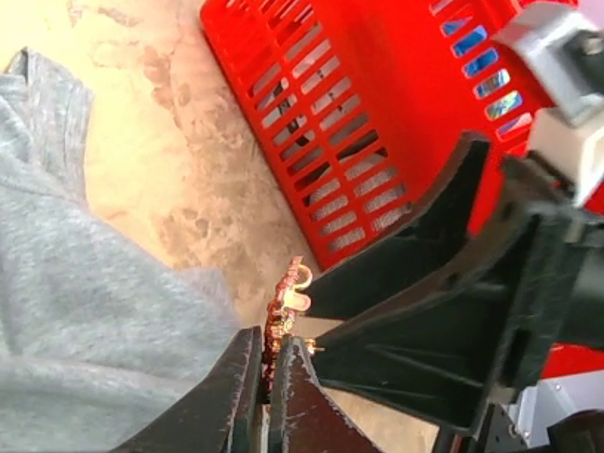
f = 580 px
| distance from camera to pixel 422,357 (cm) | 23.3 |
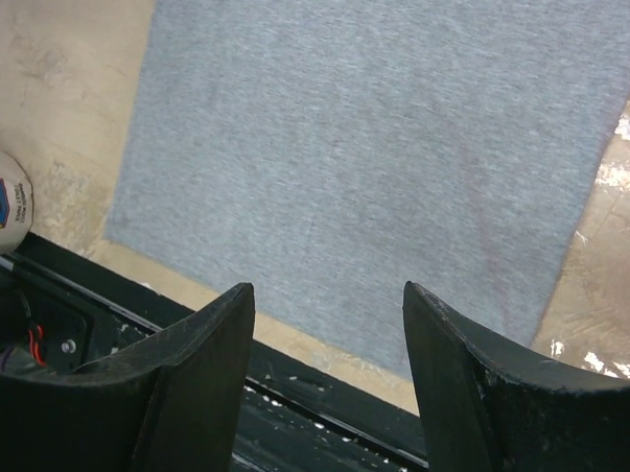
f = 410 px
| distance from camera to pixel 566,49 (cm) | 24.5 |
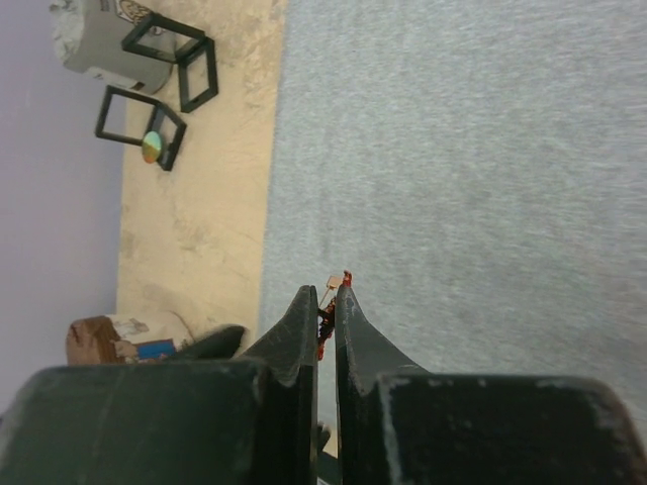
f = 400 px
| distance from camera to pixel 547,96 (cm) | 24.4 |
